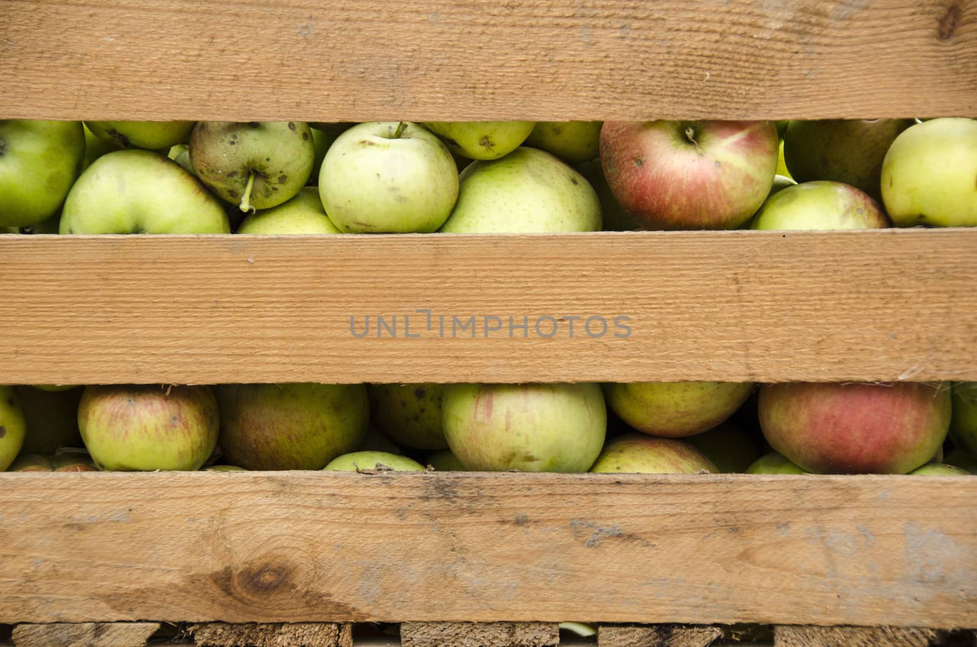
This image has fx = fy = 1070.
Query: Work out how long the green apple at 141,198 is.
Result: Best guess, 2.7 inches.
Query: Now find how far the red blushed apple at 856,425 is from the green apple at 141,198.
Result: About 12.9 inches apart.
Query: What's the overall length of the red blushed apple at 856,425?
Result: It comes to about 3.2 inches.
